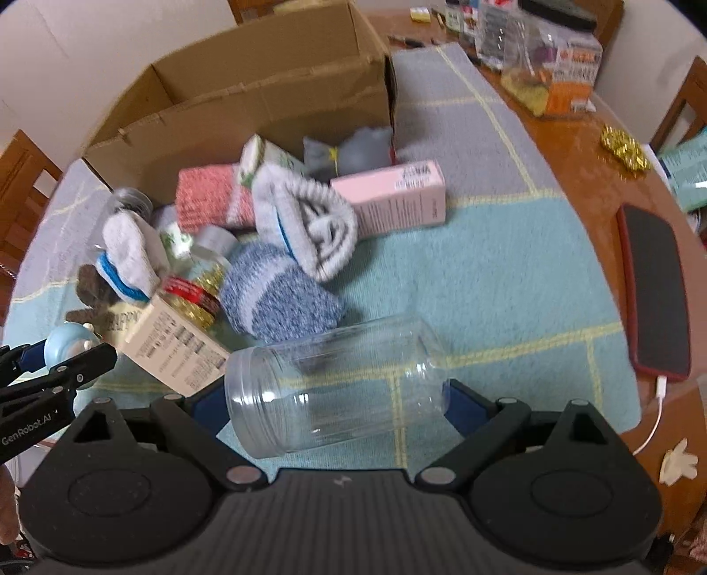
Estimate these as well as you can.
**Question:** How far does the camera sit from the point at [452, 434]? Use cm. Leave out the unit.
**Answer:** 18.0

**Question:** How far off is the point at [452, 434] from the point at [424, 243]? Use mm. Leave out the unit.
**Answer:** 136

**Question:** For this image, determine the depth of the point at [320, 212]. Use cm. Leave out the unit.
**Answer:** 20.7

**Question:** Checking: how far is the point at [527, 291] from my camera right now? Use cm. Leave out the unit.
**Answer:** 20.9

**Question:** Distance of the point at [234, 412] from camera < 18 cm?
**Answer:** Yes.

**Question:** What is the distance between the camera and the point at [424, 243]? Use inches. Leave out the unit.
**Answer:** 9.3

